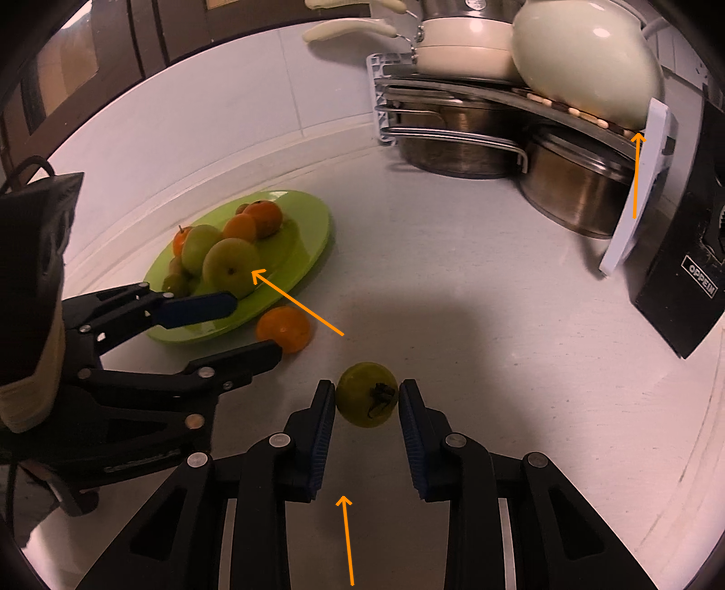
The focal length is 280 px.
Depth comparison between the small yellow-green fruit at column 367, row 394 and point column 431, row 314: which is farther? Point column 431, row 314 sits farther back.
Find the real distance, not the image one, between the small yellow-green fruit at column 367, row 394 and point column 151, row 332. Straight line: 20.1 cm.
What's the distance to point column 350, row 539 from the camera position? 10.7 cm.
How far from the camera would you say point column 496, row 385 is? 15.0 cm.
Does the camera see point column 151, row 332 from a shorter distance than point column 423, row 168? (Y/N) Y
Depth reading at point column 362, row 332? Roughly 18.7 cm from the viewpoint.
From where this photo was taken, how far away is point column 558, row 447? Somewhere near 11.8 cm.
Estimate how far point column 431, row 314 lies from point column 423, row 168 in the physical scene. About 24.3 cm.
